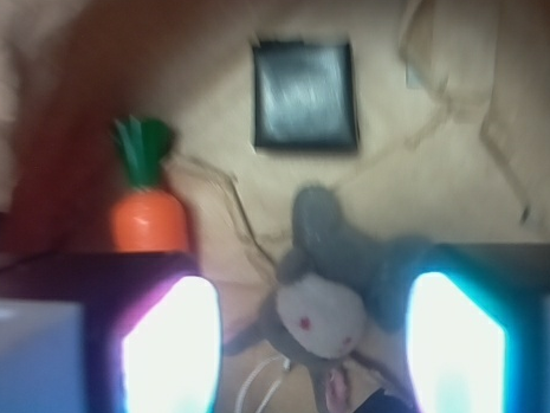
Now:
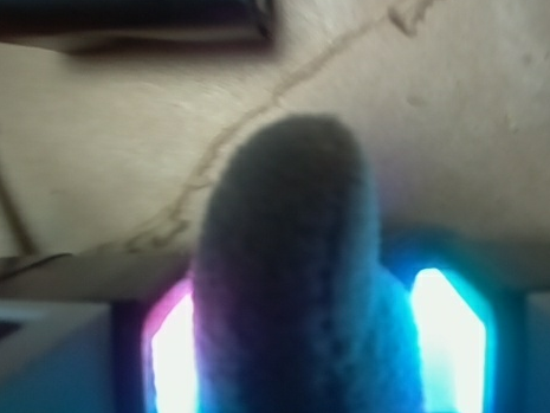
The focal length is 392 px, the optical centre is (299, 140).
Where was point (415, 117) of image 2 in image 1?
[414, 185]
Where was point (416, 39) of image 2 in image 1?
[415, 154]
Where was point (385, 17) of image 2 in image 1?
[403, 144]
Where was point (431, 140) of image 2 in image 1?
[420, 195]
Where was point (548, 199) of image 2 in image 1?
[469, 221]
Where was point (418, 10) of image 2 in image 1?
[416, 142]
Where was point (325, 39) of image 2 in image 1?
[378, 152]
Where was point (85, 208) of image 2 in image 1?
[276, 216]
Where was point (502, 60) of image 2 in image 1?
[451, 164]
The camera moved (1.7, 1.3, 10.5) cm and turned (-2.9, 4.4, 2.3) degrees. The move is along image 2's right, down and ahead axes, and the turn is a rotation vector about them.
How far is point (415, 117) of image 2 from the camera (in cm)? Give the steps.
Match in image 1: (414, 185)
Lens distortion: small
With the camera's turn undone = (414, 185) rotated by (2.9, -4.4, -2.3) degrees = (383, 160)
Parallax in y = 160 - 117 = 43 px
Pixels from centre = 160 - 140 = 20 px
Depth = (focal length · move down - pixels from centre · move ahead) / parallax = (392 · 1.3 - 20 · 10.5) / 43 = (509.6 - 210) / 43 = 299.6 / 43 = 7.0 cm
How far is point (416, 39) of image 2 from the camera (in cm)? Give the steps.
Match in image 1: (415, 154)
Lens distortion: small
With the camera's turn undone = (415, 154) rotated by (2.9, -4.4, -2.3) degrees = (383, 130)
Parallax in y = 130 - 39 = 91 px
Pixels from centre = 130 - 140 = -10 px
Depth = (focal length · move down - pixels from centre · move ahead) / parallax = (392 · 1.3 - (-10) · 10.5) / 91 = (509.6 - (-105)) / 91 = 614.6 / 91 = 6.8 cm
